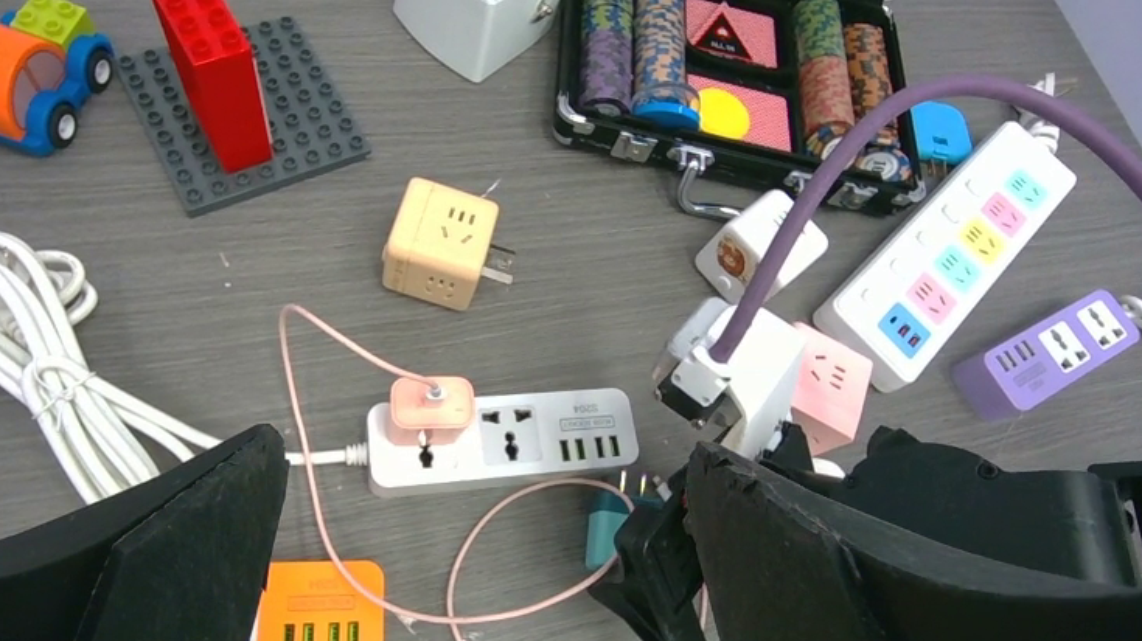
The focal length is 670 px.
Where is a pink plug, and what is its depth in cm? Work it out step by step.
Position in the image: (836, 368)
Opposite edges: (829, 449), (833, 339)
Size in the image = sqrt((833 - 829)^2 + (449 - 339)^2) = 110 px
Physical size: about 7.0 cm
Distance = focal length * physical size / size in the image = 670 * 7.0 / 110 = 42.6 cm
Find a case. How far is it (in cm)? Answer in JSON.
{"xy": [712, 159], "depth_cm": 49.0}
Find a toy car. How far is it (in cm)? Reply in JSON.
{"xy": [31, 59], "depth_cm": 38.8}
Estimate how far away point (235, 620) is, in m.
0.120
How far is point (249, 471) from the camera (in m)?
0.125
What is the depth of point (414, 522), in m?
0.392
